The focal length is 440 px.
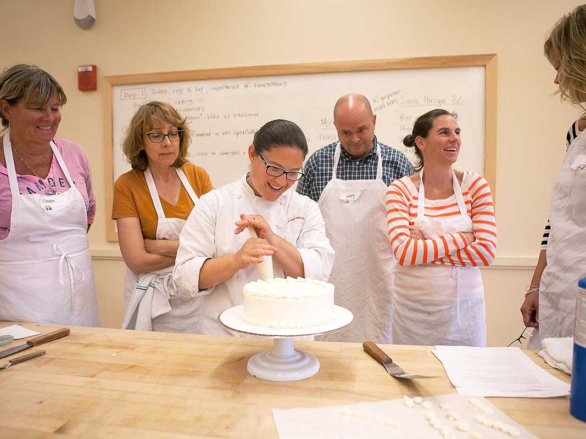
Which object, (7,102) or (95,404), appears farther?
(7,102)

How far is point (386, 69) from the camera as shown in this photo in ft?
10.5

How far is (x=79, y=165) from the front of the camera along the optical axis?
210 centimetres

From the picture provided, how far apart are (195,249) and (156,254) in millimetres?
562

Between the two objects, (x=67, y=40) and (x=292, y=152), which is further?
(x=67, y=40)

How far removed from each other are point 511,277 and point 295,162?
2273 mm

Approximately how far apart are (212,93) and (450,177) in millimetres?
2051

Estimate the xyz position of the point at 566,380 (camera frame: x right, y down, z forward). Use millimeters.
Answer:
(729, 430, 1182)

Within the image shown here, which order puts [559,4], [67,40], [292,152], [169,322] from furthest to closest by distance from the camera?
1. [67,40]
2. [559,4]
3. [169,322]
4. [292,152]

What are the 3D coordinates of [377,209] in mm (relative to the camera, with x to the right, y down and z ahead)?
(488, -59, 2543)

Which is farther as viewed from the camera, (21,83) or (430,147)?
(430,147)

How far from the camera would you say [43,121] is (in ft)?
6.10

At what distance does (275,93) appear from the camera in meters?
3.38

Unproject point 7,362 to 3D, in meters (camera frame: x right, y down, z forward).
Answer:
(-0.84, 0.42, 1.28)

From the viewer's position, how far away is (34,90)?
181cm

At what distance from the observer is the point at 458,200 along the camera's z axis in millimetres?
2168

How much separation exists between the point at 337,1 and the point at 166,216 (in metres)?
2.14

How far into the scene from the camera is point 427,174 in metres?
2.26

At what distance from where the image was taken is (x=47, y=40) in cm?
370

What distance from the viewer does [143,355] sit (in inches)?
54.1

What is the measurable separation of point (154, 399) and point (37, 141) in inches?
52.8

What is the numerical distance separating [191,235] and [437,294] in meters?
1.19

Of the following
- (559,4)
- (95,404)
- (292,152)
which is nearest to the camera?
(95,404)
